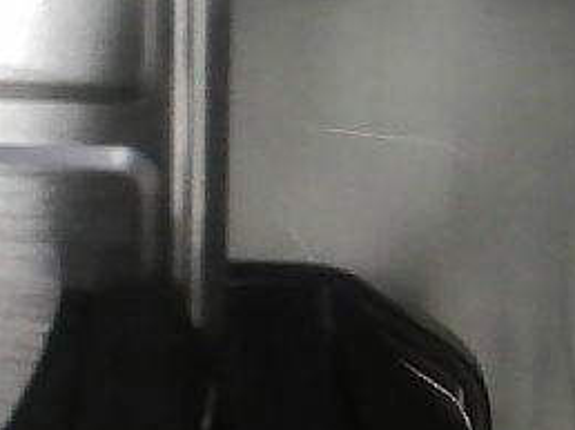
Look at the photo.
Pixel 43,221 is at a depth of 5.2in.
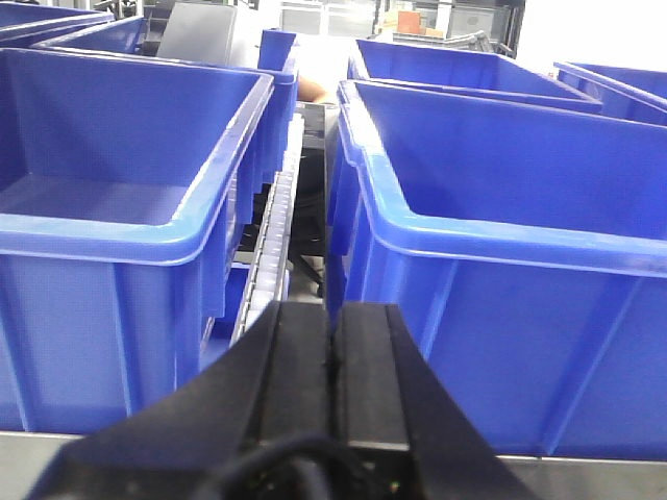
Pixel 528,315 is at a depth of 11.2in.
